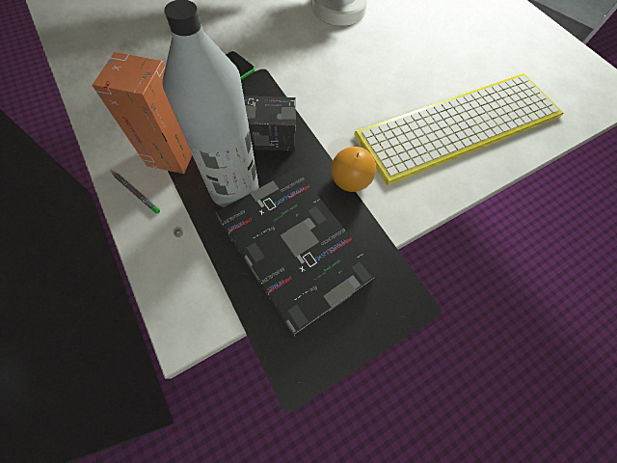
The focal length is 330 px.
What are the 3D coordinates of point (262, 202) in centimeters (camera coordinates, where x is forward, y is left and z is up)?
(54.3, 7.6, 4.9)

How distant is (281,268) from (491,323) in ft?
3.60

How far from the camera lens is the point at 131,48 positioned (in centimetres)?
72.6

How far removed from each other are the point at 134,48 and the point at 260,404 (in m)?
1.08

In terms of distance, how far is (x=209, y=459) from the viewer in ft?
3.38

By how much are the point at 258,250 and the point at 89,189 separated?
1272 millimetres

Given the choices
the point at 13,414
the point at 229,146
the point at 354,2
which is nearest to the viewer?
the point at 229,146

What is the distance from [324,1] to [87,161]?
2.076 feet

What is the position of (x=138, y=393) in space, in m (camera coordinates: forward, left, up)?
(0.931, 0.486, -0.461)

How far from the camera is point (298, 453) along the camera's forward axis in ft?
3.44

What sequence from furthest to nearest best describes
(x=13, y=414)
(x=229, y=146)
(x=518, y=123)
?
(x=518, y=123)
(x=13, y=414)
(x=229, y=146)

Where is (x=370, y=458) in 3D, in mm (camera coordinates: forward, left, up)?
(1052, -201, -732)

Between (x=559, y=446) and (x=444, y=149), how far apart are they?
1.15 meters

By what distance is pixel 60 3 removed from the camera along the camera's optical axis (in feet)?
2.55

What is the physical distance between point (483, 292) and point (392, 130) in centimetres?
95.5

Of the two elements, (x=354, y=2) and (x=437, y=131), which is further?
(x=354, y=2)

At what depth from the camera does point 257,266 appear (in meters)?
0.50

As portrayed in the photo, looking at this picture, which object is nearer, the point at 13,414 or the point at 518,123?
the point at 13,414

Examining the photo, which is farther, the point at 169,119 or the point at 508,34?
the point at 508,34

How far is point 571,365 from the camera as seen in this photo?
1.20 metres

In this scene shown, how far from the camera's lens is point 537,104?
688 mm

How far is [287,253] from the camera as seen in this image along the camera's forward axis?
1.664 feet

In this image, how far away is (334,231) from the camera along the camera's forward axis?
20.73 inches
